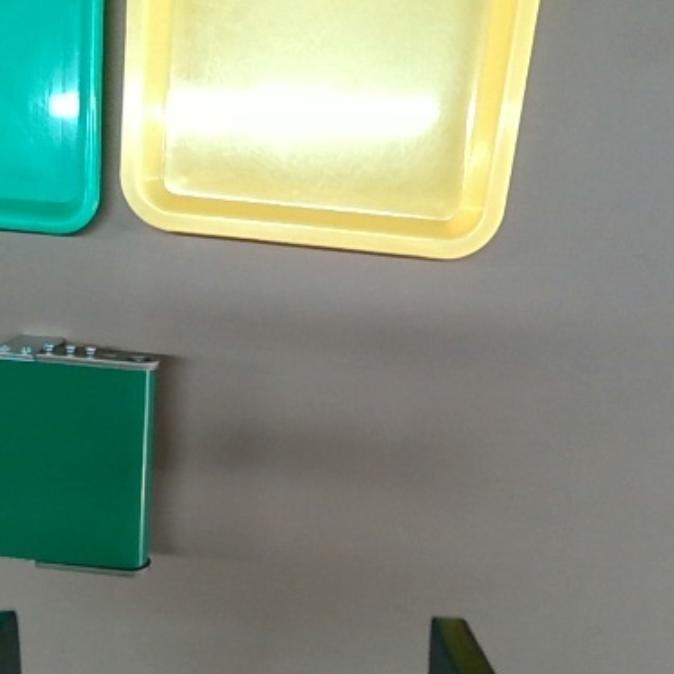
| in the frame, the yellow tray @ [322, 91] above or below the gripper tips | above |
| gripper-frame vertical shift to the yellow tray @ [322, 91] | up: 22.2 cm |
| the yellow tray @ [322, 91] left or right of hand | right |
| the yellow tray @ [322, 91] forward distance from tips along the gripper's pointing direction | 35.3 cm |
